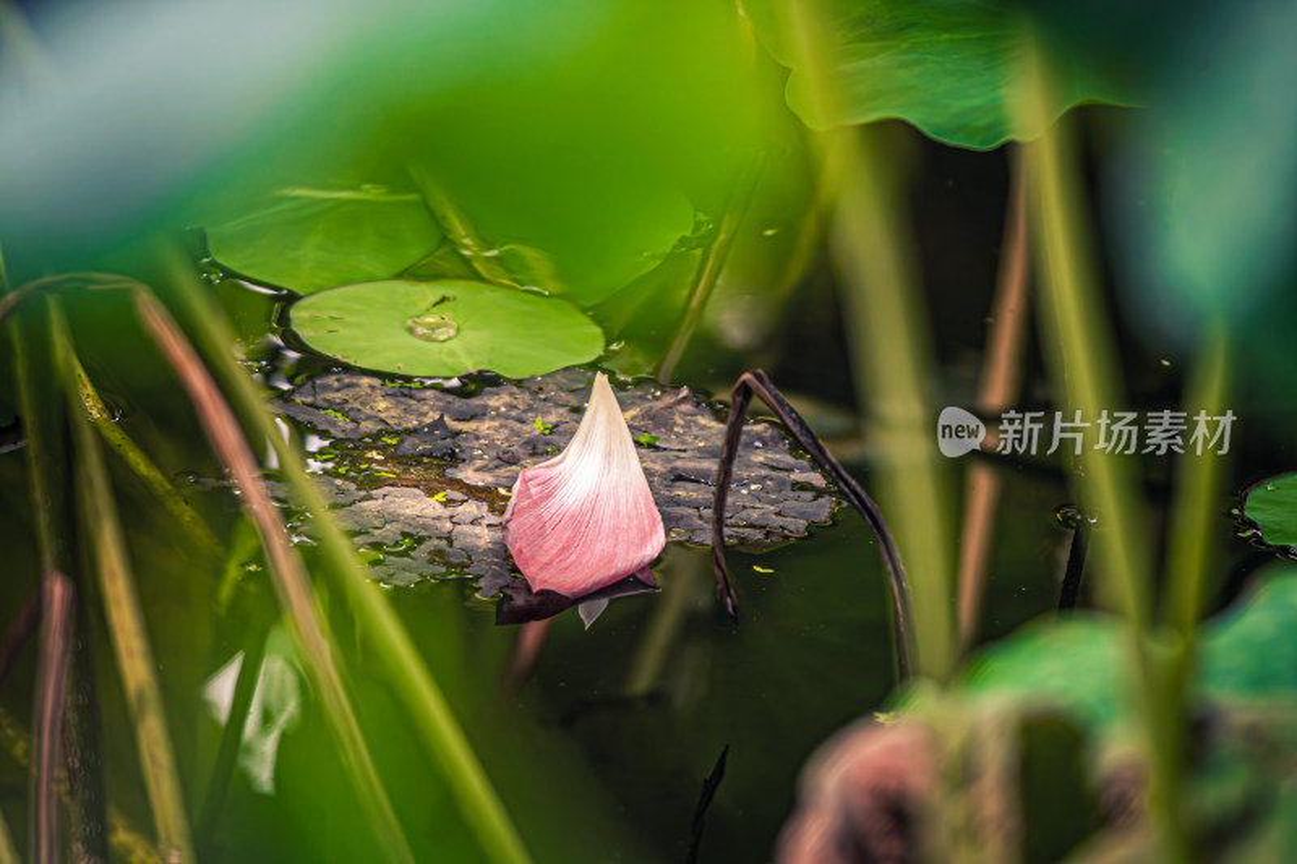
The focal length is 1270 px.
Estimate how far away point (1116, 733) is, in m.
0.454
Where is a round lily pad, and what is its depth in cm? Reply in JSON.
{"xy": [446, 329], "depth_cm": 81.2}
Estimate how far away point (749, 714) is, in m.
0.628
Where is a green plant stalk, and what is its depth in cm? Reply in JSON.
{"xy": [1103, 467], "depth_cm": 50.9}
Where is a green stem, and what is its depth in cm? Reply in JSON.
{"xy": [895, 383], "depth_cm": 67.2}
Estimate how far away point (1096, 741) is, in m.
0.457
